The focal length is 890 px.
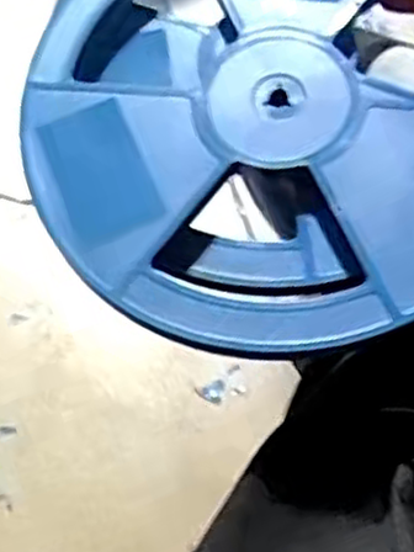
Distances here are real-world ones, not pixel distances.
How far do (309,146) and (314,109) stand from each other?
0.087 feet

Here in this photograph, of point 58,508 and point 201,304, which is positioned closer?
point 201,304

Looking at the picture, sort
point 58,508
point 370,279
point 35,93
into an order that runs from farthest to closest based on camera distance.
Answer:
point 58,508 → point 35,93 → point 370,279

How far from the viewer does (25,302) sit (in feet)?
3.178

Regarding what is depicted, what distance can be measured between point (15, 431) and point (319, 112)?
51.1 cm

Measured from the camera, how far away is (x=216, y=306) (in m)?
0.511

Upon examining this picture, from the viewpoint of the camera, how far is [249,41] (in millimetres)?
567

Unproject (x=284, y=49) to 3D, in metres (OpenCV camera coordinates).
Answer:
(0.049, -0.142, 0.561)

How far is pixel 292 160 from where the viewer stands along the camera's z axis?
53.3 centimetres

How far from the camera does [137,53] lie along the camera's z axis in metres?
0.598

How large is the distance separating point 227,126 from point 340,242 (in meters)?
0.100

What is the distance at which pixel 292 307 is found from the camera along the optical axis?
50.7 cm

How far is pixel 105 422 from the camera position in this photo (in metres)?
0.912

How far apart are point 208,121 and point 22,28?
722mm

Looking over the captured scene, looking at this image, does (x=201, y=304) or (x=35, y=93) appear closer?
(x=201, y=304)

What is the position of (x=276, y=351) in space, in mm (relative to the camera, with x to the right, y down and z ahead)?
(39, 43, 499)

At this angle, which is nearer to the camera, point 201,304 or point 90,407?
point 201,304

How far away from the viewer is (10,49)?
117.6 cm

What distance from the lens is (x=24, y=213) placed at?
1.015m

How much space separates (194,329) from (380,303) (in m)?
0.106

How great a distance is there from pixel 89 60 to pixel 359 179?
19.8 cm

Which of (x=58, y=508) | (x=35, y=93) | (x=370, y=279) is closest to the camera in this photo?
(x=370, y=279)

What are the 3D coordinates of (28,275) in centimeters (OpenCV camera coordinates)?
(-19.4, 0.0, 98.0)
